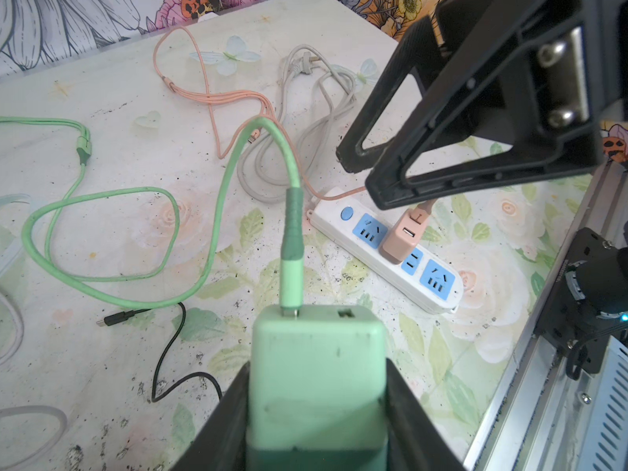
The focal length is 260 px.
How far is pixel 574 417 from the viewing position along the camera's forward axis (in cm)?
28.1

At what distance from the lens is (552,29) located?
2.87 inches

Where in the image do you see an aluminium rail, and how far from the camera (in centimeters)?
[521, 387], 29.0 centimeters

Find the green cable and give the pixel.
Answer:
(115, 300)

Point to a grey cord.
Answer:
(332, 116)

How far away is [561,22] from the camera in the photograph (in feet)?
0.235

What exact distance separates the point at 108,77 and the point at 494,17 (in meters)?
0.521

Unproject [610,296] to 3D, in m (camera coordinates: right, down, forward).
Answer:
(0.344, 0.066, 0.305)

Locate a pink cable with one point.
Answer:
(214, 98)

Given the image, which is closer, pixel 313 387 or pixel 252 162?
pixel 313 387

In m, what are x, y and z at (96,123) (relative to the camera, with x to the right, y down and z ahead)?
(-0.299, -0.144, 0.364)

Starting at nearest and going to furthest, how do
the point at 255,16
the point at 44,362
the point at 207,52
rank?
the point at 44,362 → the point at 207,52 → the point at 255,16

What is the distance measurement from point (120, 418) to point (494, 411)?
355mm

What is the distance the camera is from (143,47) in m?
0.444

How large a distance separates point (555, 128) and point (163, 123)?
43.4cm

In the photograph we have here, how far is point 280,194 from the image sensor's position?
35.4 centimetres

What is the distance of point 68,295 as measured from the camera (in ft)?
0.883

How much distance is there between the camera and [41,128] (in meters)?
0.348

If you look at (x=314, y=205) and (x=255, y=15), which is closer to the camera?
(x=314, y=205)

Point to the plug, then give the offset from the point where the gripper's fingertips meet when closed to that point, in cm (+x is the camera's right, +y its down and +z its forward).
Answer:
(317, 334), offset (0.1, -2.2, -1.9)

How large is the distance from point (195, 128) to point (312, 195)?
7.73 inches

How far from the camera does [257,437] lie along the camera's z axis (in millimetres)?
75

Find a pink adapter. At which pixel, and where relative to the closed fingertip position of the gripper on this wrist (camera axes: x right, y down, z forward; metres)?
[400,238], offset (0.086, -0.045, 0.167)
